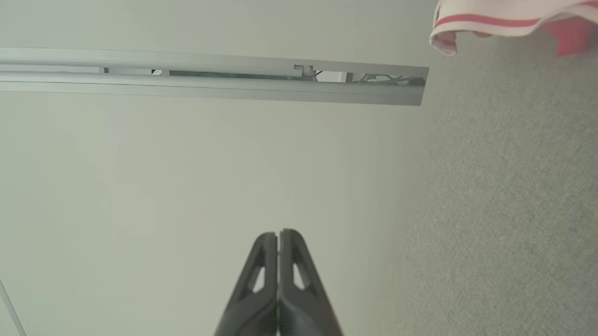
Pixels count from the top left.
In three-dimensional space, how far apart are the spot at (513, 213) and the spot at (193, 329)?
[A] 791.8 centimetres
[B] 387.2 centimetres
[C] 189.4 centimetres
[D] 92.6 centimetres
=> D
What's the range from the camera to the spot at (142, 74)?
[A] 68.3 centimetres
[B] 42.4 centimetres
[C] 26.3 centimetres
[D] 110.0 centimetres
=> A
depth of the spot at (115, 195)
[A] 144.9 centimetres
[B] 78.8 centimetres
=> B
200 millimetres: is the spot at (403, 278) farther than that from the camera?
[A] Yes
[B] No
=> A
